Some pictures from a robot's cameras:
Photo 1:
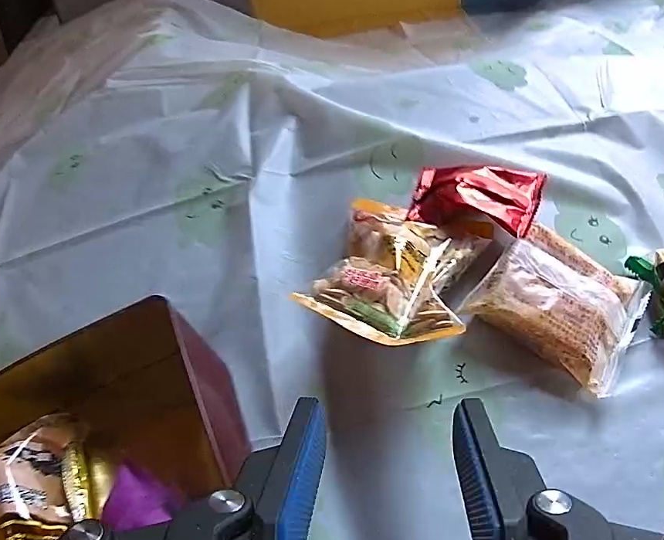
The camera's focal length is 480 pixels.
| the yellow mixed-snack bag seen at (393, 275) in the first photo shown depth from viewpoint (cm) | 21.9 |
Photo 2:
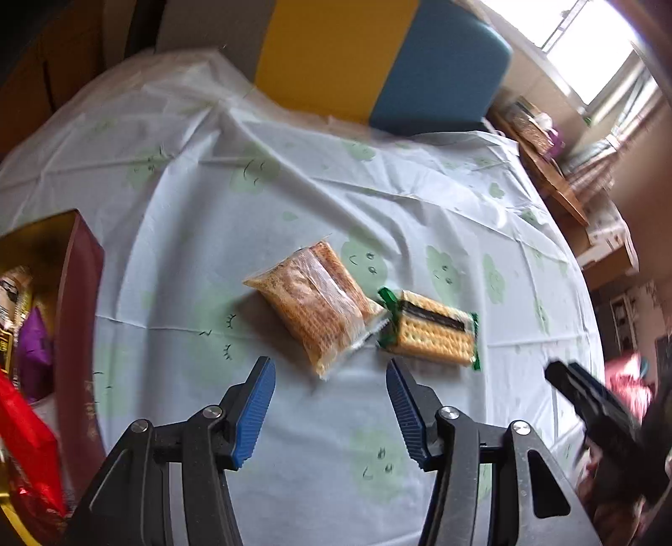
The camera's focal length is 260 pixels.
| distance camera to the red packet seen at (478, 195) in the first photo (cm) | 24.2 |
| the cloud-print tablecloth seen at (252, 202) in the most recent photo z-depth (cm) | 20.4 |
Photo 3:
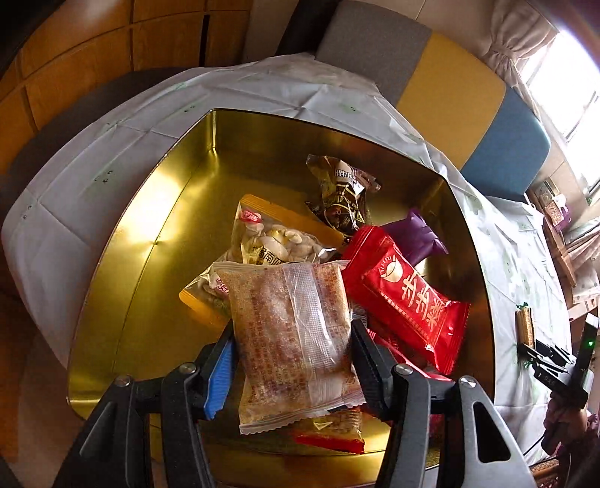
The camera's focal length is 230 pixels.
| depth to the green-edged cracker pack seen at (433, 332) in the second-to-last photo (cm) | 19.5 |
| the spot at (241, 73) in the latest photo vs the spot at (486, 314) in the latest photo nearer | spot at (486, 314) in the latest photo |
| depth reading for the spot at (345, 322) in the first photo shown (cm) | 20.4 |
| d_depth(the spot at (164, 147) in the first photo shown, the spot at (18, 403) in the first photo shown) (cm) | 12.3 |
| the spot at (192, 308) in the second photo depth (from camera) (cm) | 15.8 |
